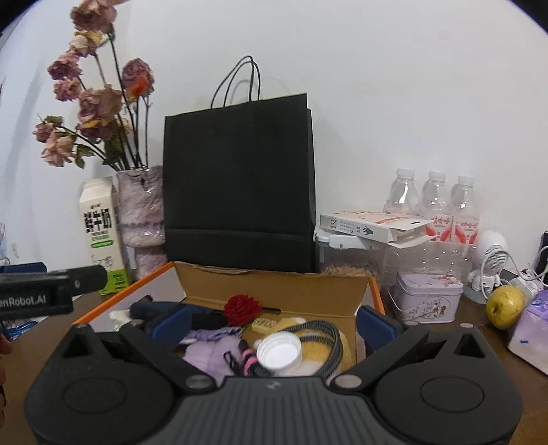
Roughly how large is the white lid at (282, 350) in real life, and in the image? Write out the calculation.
Actual size ≈ 4.2 cm
Endpoints: (257, 360), (301, 343)
Apparent size = √((301 - 257)² + (360 - 343)²) = 47 px
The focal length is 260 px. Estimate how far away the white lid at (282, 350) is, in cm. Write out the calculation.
Depth = focal length × actual size / apparent size = 260 × 4.2 / 47 = 23.2 cm
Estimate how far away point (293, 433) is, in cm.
4.0
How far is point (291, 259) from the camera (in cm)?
37.3
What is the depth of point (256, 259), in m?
0.388
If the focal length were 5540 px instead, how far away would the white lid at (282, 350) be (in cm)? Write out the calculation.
Depth = focal length × actual size / apparent size = 5540 × 4.2 / 47 = 495.1 cm
